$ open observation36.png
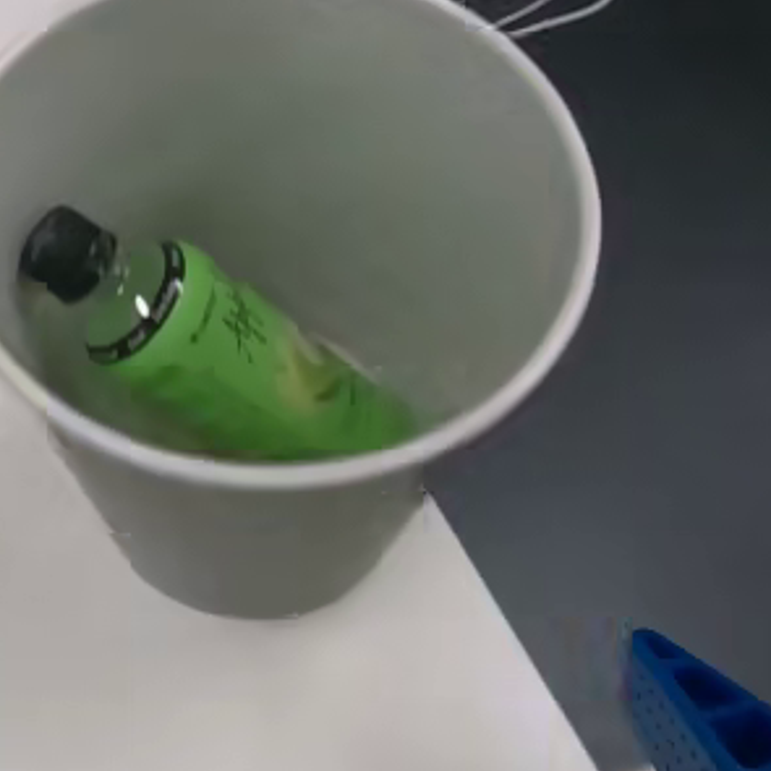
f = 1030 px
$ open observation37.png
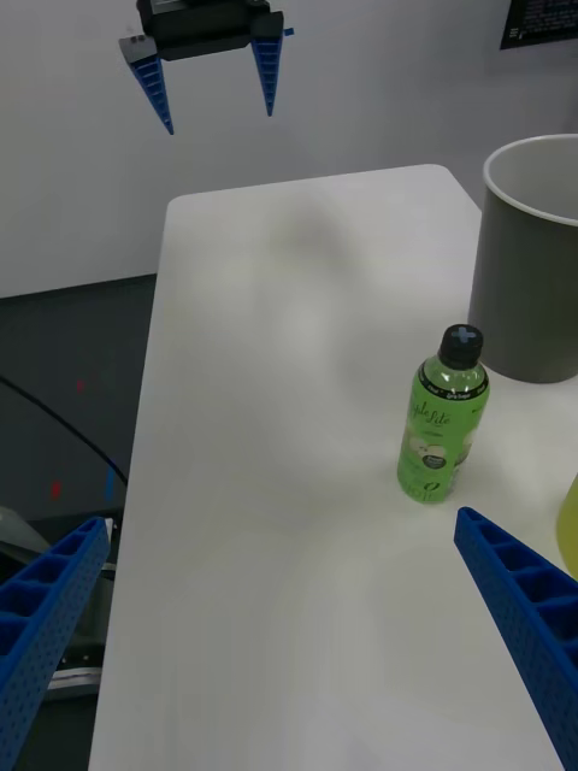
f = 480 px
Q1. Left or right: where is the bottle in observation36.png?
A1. left

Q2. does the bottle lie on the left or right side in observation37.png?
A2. right

